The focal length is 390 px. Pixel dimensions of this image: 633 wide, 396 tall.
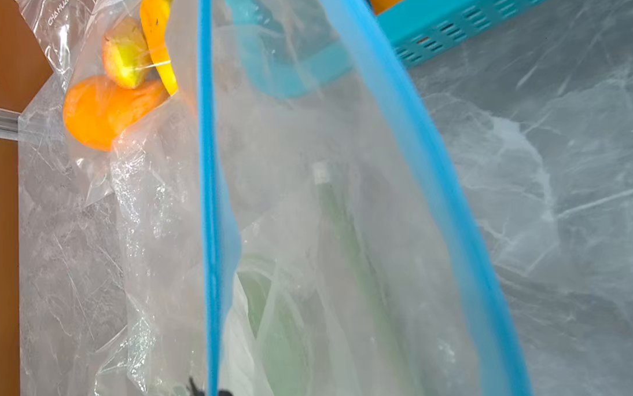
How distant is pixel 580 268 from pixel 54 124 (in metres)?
0.641

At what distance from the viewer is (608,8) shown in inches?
8.41

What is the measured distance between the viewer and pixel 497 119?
23.2cm

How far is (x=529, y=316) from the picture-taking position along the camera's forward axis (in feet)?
0.720

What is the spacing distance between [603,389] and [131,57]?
36.9 cm

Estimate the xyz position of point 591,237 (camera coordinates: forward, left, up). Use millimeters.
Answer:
(211, -115, -16)

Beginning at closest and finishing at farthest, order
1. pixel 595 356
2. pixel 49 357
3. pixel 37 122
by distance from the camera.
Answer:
1. pixel 595 356
2. pixel 49 357
3. pixel 37 122

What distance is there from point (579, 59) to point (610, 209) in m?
0.065

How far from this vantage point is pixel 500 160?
0.230 metres

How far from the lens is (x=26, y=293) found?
55.8 cm

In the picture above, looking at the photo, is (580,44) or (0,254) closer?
(580,44)

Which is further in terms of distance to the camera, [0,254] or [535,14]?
[0,254]

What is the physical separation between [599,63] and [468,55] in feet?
0.174

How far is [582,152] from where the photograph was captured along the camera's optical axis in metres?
0.215

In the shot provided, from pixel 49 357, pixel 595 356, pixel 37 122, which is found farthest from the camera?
pixel 37 122

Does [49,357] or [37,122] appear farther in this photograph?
[37,122]

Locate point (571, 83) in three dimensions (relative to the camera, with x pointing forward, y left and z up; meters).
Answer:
(0.218, -0.113, 0.050)

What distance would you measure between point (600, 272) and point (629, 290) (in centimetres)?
1.1

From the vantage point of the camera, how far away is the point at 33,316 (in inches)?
20.96

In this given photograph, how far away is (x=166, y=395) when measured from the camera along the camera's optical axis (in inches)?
13.65

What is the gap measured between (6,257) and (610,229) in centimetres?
79.6

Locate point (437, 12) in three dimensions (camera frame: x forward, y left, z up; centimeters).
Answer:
(14.1, -3.7, 5.7)

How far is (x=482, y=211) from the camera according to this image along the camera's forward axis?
0.762 feet
